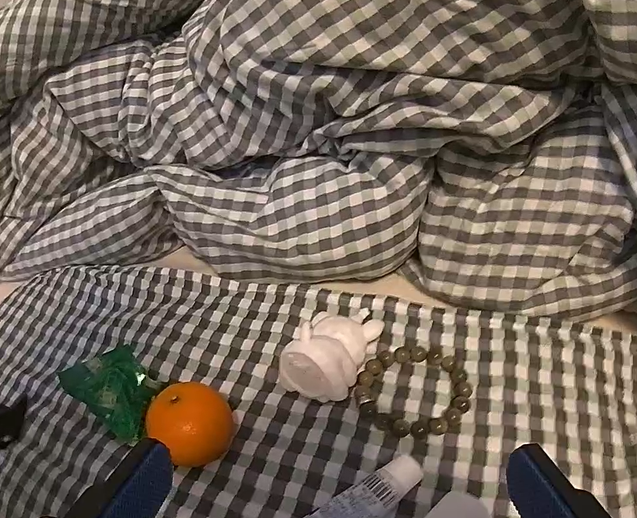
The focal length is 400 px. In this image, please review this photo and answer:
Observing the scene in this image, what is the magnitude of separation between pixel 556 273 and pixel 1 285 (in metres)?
0.64

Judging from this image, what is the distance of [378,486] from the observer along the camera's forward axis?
0.19 m

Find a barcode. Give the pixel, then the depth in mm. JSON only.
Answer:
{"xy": [380, 488], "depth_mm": 190}

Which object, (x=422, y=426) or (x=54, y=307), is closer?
(x=422, y=426)

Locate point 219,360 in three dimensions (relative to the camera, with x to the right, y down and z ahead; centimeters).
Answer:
(-7.6, 7.5, 29.4)

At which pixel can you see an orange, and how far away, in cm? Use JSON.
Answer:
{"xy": [189, 424], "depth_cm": 21.2}

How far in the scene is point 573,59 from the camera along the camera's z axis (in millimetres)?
222

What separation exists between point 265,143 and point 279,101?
4.9cm

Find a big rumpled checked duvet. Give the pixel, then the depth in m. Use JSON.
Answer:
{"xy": [375, 116], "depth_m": 0.274}

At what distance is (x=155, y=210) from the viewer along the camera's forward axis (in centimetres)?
38.6

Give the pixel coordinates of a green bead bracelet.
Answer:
(417, 388)

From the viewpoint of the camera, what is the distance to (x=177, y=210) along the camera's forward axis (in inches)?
13.83

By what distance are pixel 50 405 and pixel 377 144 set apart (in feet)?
1.10

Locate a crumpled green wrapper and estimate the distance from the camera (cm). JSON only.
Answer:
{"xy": [110, 395], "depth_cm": 24.3}

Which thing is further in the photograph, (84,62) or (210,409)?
(84,62)

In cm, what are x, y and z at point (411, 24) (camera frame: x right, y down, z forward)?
(5.8, -16.1, 23.6)

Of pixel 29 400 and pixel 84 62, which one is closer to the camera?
pixel 29 400

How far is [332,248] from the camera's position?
0.33 m

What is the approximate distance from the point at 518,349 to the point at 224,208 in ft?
0.89

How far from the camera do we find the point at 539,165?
270 mm

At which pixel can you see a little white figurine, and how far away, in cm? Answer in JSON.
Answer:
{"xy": [326, 362], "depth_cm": 24.3}

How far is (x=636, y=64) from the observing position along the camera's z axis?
16.8 centimetres

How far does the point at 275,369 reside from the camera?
0.928 feet
